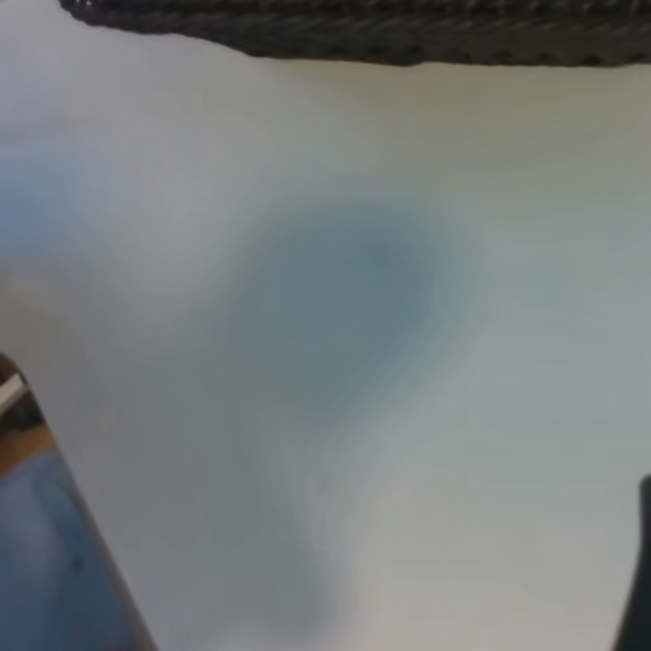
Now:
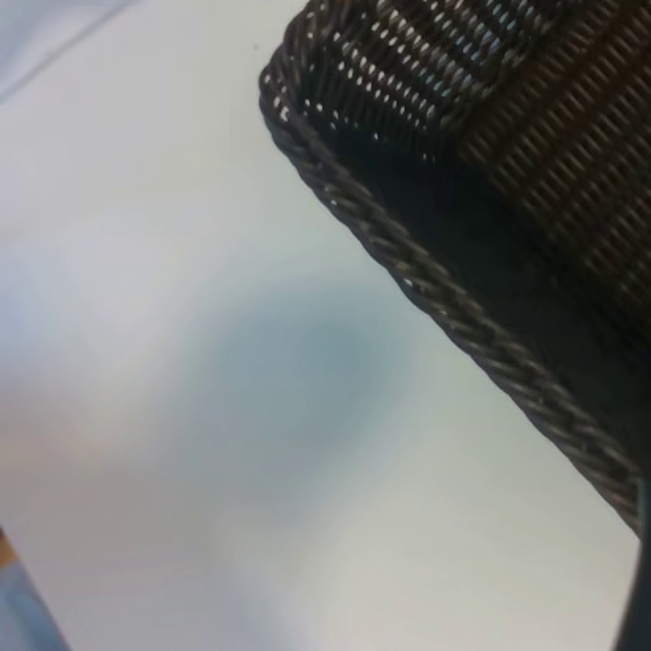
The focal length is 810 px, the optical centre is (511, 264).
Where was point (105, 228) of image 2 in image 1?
[149, 125]
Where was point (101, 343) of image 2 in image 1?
[138, 239]
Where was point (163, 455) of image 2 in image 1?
[192, 355]
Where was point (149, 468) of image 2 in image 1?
[177, 365]
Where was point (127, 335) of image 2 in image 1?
[164, 234]
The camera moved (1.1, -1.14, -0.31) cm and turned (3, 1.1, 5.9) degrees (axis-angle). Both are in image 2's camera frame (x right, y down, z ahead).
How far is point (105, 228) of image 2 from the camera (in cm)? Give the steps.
Match in image 1: (149, 125)
Lens distortion: small
With the camera's turn undone = (149, 125) rotated by (-3, -1.1, -5.9) degrees = (122, 206)
Parallax in y = 206 - 228 = -22 px
Pixels from centre = 206 - 264 = -58 px
Depth = (focal length * move down - pixels from centre * move ahead) / parallax = (810 * (-1.14) - (-58) * (-0.31)) / (-22) = (-923.4 - 17.98) / (-22) = -941.38 / (-22) = 42.8 cm
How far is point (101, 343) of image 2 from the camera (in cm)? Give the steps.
Match in image 1: (138, 239)
Lens distortion: small
With the camera's turn undone = (138, 239) rotated by (-3, -1.1, -5.9) degrees = (120, 321)
Parallax in y = 321 - 343 = -22 px
Pixels from centre = 321 - 264 = 57 px
Depth = (focal length * move down - pixels from centre * move ahead) / parallax = (810 * (-1.14) - 57 * (-0.31)) / (-22) = (-923.4 - (-17.67)) / (-22) = -905.73 / (-22) = 41.2 cm
